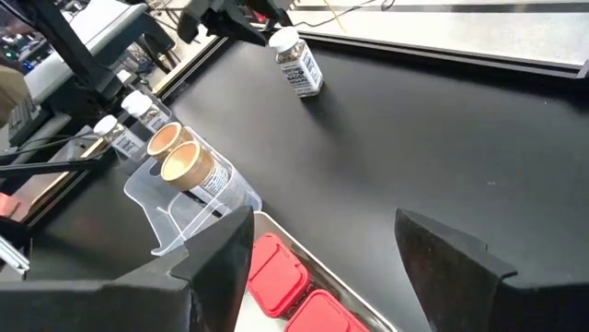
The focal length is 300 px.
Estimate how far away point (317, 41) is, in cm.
59.4
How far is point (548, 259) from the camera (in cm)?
23.6
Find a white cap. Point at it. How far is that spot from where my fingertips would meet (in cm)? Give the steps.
Where the fingertips would meet: at (327, 220), depth ≈ 10.9 cm
White cap: at (283, 39), depth ≈ 43.6 cm
Forward = object depth - fingertip depth = 43.6 - 10.9 = 32.7 cm
Right of the fingertips ≈ -3.3 cm
Down from the fingertips ≈ -21.0 cm
Distance = sqrt(forward^2 + right^2 + down^2) = sqrt(32.7^2 + (-3.3)^2 + (-21.0)^2) = 39.0 cm
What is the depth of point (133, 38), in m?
1.030
